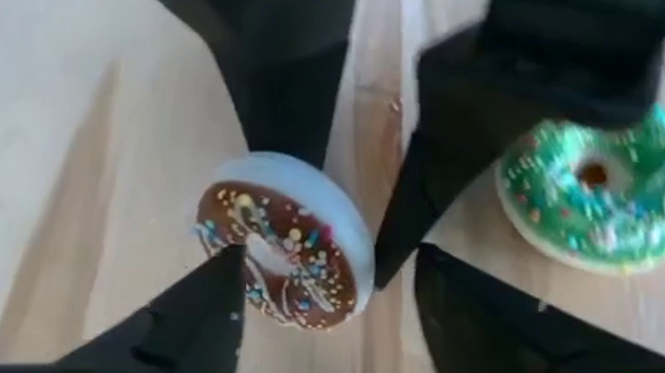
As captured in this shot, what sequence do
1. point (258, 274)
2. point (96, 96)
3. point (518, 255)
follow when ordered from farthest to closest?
point (96, 96)
point (518, 255)
point (258, 274)

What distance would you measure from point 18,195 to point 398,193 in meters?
0.136

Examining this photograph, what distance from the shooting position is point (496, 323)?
2.89 inches

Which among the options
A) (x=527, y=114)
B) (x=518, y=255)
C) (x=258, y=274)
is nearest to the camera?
(x=527, y=114)

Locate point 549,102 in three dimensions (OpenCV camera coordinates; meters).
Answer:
(0.028, -0.011, 0.065)

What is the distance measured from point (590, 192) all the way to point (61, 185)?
16.2cm

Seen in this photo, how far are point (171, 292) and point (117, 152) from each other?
0.330ft

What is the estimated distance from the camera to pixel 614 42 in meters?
0.069

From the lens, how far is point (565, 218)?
4.85 inches

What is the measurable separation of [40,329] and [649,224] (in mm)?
171

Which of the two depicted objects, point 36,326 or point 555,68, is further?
point 36,326

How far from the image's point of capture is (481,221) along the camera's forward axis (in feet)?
0.467

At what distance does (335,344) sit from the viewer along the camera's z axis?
134 mm

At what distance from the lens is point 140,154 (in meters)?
0.160

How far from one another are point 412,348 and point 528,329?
6.7cm

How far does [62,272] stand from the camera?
0.147 m

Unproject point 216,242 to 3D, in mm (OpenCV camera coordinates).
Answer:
(-29, 14, 117)

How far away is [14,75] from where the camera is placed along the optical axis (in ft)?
0.582

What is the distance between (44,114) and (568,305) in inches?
7.21

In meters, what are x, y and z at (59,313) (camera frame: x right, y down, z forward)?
(-0.085, 0.040, 0.142)

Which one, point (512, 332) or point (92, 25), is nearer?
point (512, 332)

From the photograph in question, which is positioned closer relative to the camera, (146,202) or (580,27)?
(580,27)

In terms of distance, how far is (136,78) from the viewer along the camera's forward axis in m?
0.171
